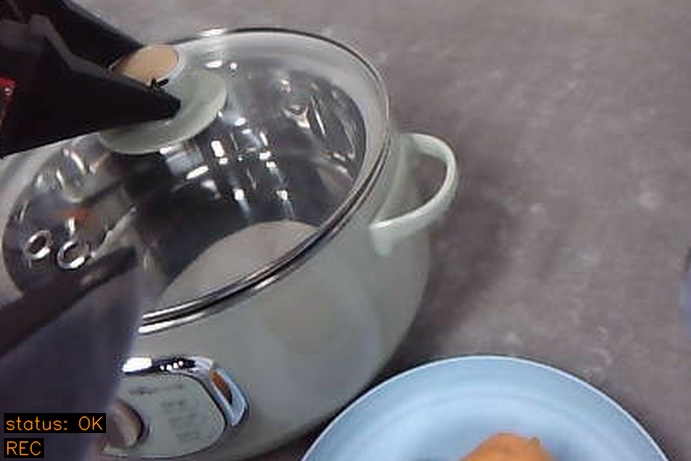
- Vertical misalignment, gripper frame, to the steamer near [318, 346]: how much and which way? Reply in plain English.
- To bring the jaws onto the steamer near [318, 346] vertically in the wrist view, the gripper should travel 17.5cm down.
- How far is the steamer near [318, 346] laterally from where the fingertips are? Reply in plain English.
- The lateral move that lines the hand up with the steamer near [318, 346] is 4.8cm left.
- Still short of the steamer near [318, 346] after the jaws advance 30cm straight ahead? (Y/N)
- N
